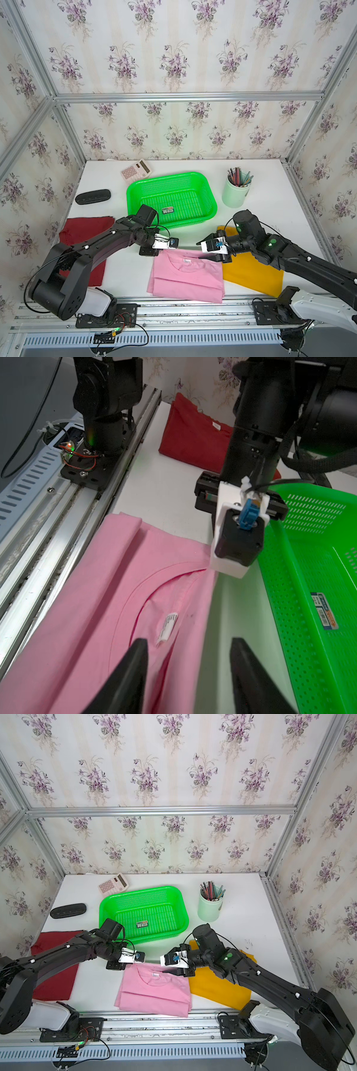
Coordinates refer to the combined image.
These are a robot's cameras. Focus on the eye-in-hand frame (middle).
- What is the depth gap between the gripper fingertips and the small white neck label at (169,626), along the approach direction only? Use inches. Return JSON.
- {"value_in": 3.9}
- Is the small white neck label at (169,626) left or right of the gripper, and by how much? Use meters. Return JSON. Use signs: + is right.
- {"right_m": -0.019}
